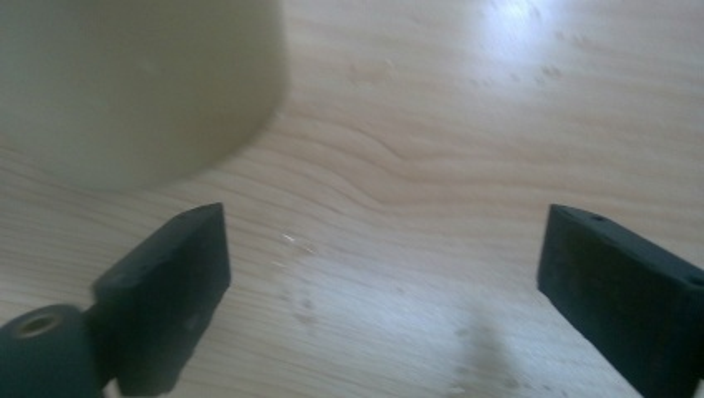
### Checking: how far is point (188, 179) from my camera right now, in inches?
Approx. 6.0 inches.

